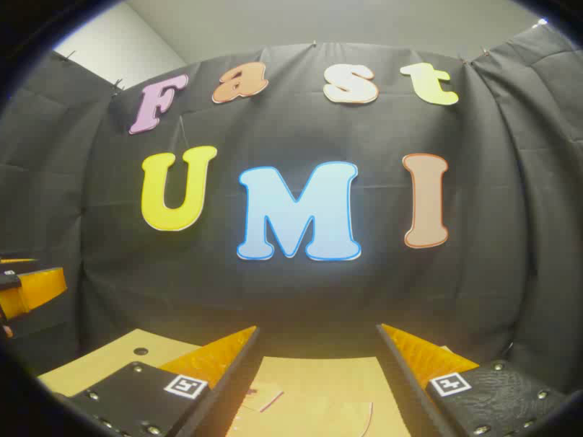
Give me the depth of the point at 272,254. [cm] Looks like 65.2 cm.
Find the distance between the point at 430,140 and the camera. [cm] Approximately 59.1 cm.
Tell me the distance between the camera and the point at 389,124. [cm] Estimated at 62.5 cm.
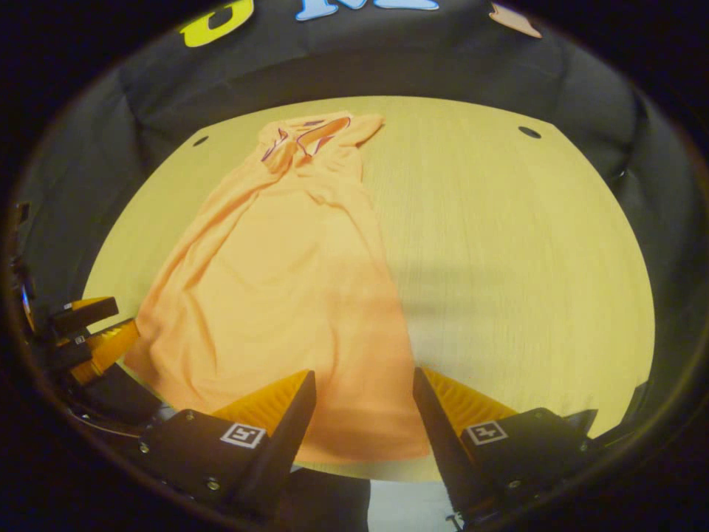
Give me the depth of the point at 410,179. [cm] Looks like 26.5 cm.
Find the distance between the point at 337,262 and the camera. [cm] Approximately 20.6 cm.
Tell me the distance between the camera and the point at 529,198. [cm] Estimated at 22.8 cm.
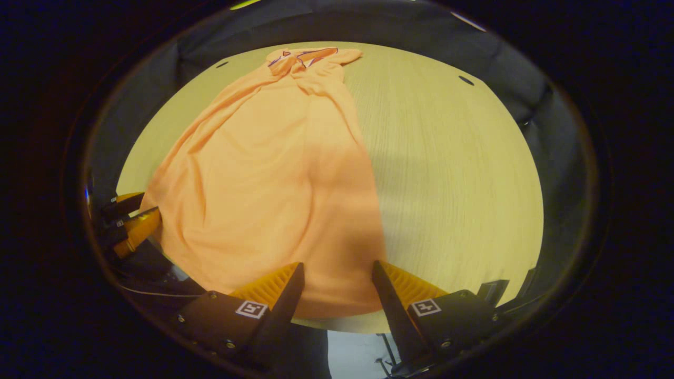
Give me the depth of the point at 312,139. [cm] Looks like 16.1 cm.
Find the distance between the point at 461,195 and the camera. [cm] Approximately 14.9 cm.
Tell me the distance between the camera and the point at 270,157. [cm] Estimated at 15.6 cm.
